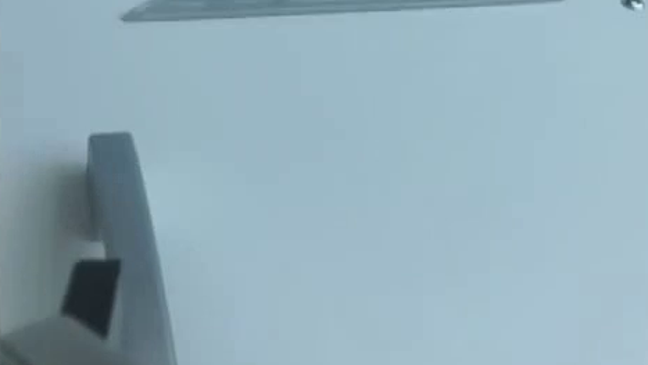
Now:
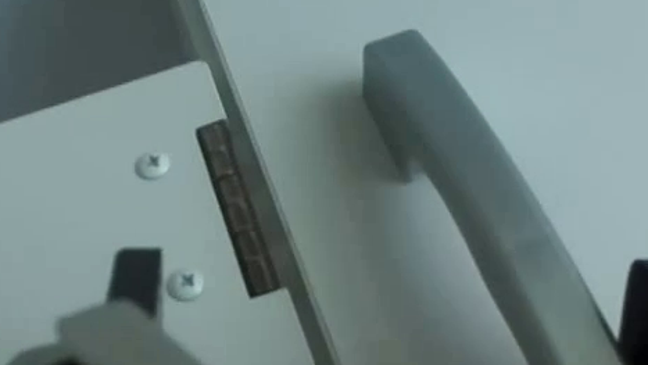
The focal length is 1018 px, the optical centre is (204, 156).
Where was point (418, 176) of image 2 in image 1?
[100, 237]
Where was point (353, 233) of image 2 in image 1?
[43, 278]
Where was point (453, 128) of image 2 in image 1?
[122, 205]
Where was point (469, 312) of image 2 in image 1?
hidden
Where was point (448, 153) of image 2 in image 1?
[113, 221]
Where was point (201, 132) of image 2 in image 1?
out of view
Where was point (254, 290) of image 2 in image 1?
out of view
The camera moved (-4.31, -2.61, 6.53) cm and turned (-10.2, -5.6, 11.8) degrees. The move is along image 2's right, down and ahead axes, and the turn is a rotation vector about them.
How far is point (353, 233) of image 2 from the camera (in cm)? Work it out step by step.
Match in image 1: (43, 278)
Lens distortion: small
Corrected for the turn = (43, 278) rotated by (10.2, 5.6, -11.8) degrees = (153, 117)
Shift in x = 153 - 353 = -200 px
Pixels from centre = 153 - 204 = -51 px
Depth = (focal length · move right - pixels from centre · move ahead) / shift = (1018 · (-4.31) - (-51) · 6.53) / (-200) = (-4387.58 - (-333.03)) / (-200) = -4054.55 / (-200) = 20.3 cm
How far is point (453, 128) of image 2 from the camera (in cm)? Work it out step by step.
Match in image 1: (122, 205)
Lens distortion: small
Corrected for the turn = (122, 205) rotated by (10.2, 5.6, -11.8) degrees = (214, 30)
Shift in x = 214 - 453 = -239 px
Pixels from centre = 214 - 204 = 10 px
Depth = (focal length · move right - pixels from centre · move ahead) / shift = (1018 · (-4.31) - 10 · 6.53) / (-239) = (-4387.58 - 65.3) / (-239) = -4452.88 / (-239) = 18.6 cm
